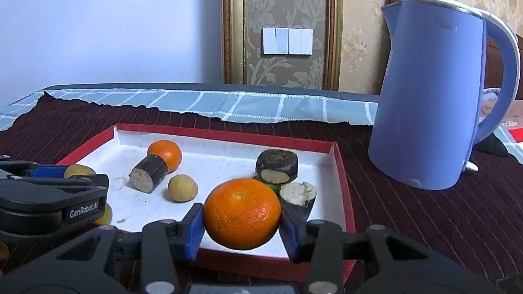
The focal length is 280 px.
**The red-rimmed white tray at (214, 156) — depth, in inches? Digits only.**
14.6

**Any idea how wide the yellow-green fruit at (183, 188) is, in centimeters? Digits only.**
2.9

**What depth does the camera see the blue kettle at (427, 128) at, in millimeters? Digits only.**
276

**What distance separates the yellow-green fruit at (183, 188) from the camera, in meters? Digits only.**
0.277

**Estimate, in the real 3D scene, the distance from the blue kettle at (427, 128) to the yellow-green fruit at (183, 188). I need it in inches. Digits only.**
11.3

